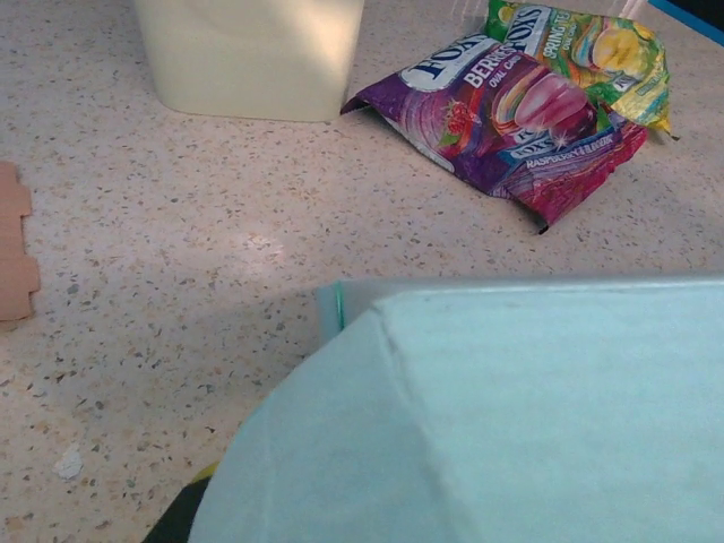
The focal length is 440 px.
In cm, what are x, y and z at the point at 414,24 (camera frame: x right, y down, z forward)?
(4.8, -22.6, 40.0)

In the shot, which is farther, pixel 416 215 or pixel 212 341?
pixel 416 215

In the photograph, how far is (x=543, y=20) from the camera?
36.6cm

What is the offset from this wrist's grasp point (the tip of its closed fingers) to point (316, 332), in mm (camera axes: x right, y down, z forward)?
(-20, -9, 91)

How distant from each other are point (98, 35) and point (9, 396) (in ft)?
0.873

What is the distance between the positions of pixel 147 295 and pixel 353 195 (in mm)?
115

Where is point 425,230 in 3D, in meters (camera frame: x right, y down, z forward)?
(0.034, -0.021, 0.232)

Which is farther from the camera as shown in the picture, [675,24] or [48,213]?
[675,24]

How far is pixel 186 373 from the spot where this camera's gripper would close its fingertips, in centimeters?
9.7

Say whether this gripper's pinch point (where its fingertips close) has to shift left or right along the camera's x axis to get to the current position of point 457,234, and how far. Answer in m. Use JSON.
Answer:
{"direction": "right", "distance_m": 0.049}

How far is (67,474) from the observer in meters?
0.138

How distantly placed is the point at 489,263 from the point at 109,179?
0.644 feet

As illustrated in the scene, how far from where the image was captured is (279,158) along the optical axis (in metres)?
0.250

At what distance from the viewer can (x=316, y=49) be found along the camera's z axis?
0.240 meters

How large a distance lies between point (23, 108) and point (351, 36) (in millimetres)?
188

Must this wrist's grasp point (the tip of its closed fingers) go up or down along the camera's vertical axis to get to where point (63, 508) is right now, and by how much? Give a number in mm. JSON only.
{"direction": "down", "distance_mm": 38}

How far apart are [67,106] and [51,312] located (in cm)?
14.4

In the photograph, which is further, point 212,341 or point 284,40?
point 284,40

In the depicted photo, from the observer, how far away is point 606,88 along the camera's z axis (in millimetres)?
321

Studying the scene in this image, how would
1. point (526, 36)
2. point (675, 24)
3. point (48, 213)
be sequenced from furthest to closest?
point (675, 24) > point (526, 36) > point (48, 213)

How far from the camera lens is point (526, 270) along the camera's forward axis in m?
0.224

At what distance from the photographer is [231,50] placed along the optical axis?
0.234 metres

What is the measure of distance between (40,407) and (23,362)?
0.066ft

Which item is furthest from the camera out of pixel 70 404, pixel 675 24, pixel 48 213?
pixel 675 24

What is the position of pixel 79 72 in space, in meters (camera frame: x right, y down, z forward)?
(-0.177, -0.124, 0.273)

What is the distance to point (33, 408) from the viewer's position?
0.485 ft

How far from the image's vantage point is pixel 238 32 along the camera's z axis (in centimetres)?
22.7
